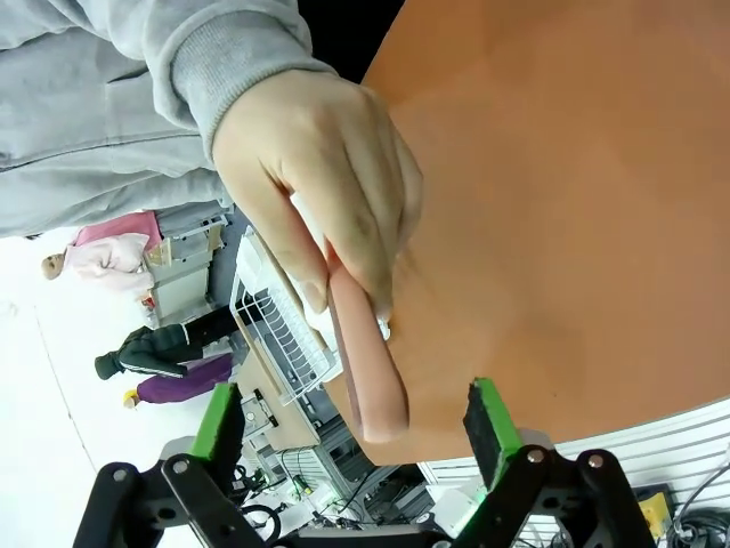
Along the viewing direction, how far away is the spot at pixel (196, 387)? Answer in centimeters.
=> approximately 408.5 centimeters
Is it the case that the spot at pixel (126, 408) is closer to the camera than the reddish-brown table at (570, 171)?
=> no
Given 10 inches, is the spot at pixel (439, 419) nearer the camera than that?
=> no
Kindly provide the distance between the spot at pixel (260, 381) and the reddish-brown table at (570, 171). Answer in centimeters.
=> approximately 207.8 centimeters
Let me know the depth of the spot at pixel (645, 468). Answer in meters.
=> approximately 0.485 meters
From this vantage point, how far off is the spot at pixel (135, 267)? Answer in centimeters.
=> approximately 234.6 centimeters
